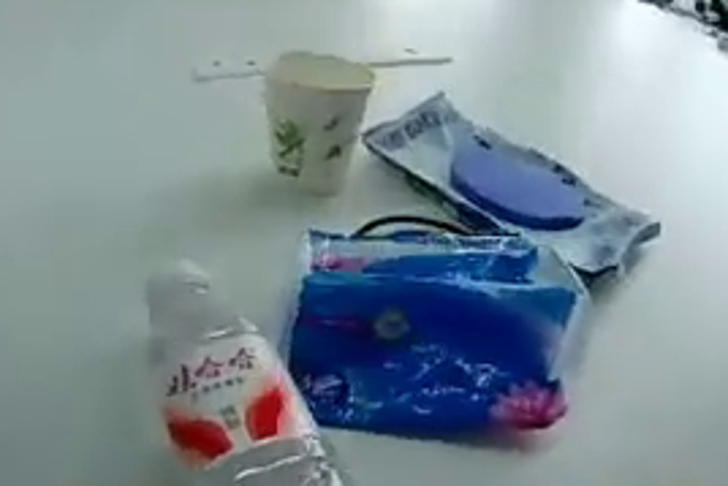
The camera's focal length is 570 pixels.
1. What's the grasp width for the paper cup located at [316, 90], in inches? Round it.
Approx. 2 in.
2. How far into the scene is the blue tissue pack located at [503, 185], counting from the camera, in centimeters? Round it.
Approx. 41 cm.
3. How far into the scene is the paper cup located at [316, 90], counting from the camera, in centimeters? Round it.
Approx. 33 cm.
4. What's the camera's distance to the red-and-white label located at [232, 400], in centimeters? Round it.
Approx. 19 cm.
